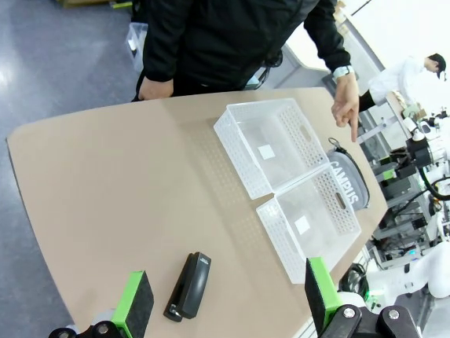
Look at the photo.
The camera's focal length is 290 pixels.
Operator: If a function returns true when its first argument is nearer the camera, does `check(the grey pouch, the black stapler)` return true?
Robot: No.
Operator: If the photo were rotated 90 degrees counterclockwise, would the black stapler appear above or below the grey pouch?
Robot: Below.
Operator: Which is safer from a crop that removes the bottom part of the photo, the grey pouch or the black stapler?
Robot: The grey pouch.
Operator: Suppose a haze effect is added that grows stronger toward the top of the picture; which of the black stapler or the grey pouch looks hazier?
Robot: The grey pouch.
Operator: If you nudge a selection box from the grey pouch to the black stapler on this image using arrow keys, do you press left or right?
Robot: Left.
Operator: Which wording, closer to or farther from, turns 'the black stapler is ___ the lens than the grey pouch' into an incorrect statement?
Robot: Farther from.
